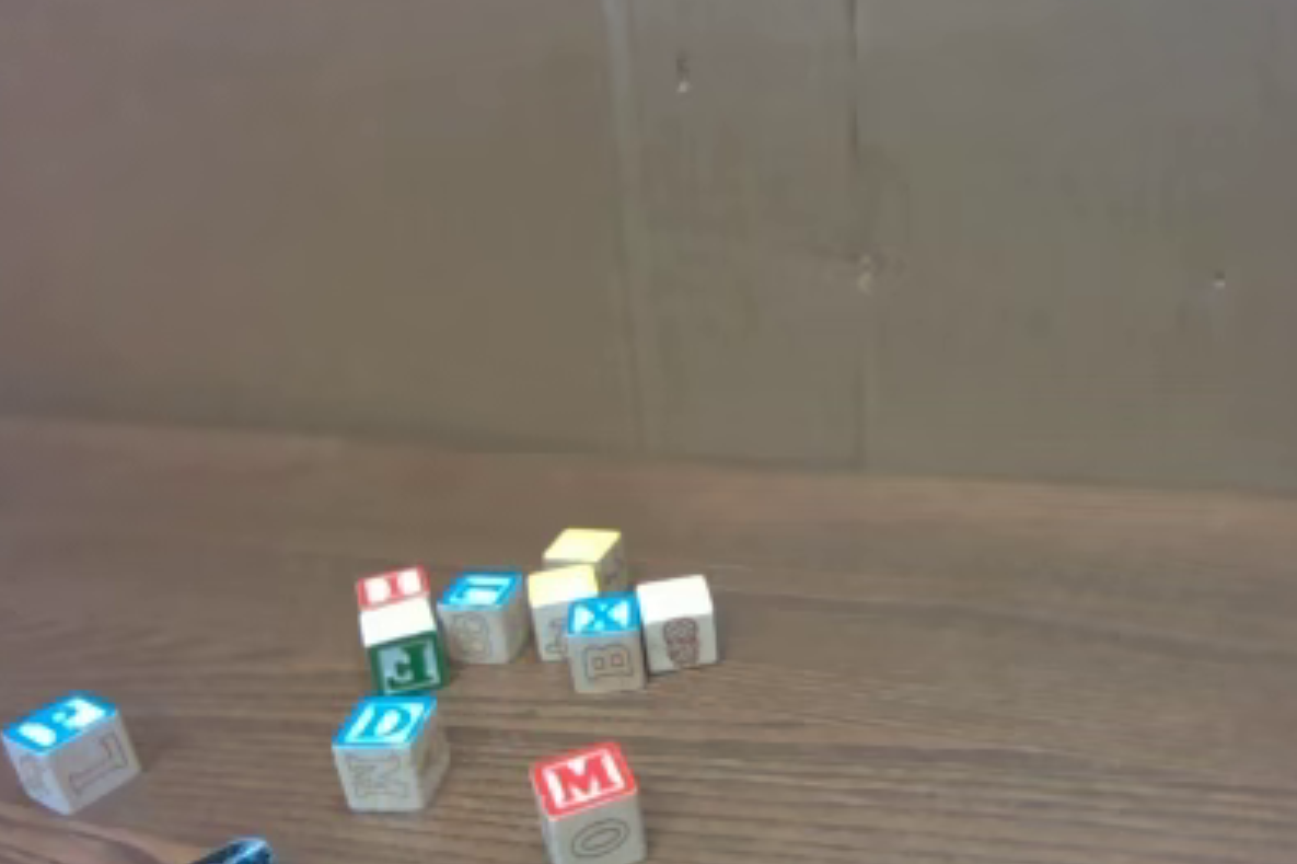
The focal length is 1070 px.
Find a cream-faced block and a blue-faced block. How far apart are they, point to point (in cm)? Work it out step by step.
Cream-faced block: pixel (678, 622), depth ≈ 45.5 cm
Blue-faced block: pixel (67, 750), depth ≈ 39.4 cm
Gap across the image ≈ 22.5 cm
Depth gap = 45.5 − 39.4 = 6.1 cm
Distance = √(gap across the image² + depth gap²) = √(22.5² + 6.1²) = 23.3 cm
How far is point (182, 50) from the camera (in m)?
0.694
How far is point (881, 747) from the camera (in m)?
0.412
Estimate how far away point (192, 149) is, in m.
0.723
